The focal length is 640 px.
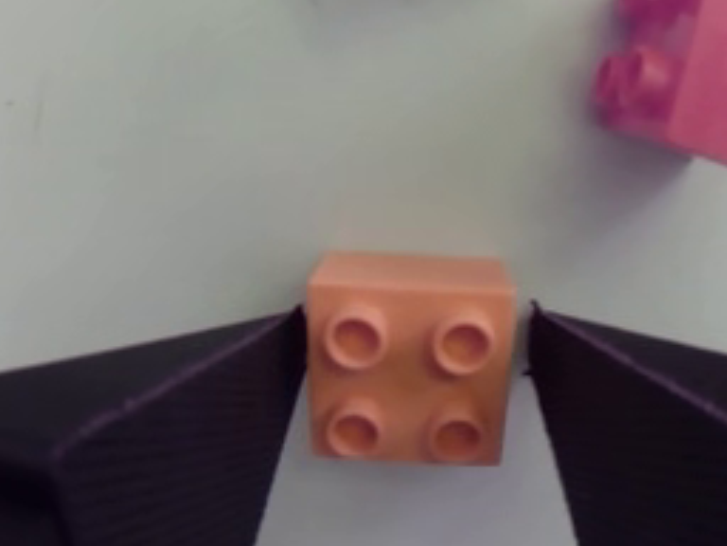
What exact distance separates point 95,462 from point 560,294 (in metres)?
0.089

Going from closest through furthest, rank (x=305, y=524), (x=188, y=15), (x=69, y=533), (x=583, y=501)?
1. (x=69, y=533)
2. (x=583, y=501)
3. (x=188, y=15)
4. (x=305, y=524)

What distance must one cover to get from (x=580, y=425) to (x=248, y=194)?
0.069m

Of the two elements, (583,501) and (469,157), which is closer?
(583,501)

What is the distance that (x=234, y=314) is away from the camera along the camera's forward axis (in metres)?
0.123

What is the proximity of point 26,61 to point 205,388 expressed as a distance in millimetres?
85

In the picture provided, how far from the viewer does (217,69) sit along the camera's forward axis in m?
0.110

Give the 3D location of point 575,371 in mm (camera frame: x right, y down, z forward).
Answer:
(30, 15, 88)

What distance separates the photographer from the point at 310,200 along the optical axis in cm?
11.5

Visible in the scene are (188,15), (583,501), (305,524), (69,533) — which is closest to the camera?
(69,533)

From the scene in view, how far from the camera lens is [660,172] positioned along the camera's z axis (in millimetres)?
107

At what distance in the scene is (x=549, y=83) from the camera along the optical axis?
10.5 centimetres

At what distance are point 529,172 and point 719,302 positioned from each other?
0.048 meters

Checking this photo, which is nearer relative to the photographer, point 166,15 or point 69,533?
point 69,533

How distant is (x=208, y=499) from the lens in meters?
0.075

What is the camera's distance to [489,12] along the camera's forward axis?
102 mm

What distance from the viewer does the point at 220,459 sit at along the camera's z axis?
77 millimetres

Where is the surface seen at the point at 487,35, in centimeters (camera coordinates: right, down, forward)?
(2.1, -4.0, 10.4)

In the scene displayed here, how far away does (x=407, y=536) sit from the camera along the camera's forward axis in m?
0.134

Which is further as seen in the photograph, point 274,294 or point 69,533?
point 274,294

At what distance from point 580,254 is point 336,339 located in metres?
0.048

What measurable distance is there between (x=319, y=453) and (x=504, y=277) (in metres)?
0.042

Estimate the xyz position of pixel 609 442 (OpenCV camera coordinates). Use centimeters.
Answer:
(3.1, 2.3, 7.7)
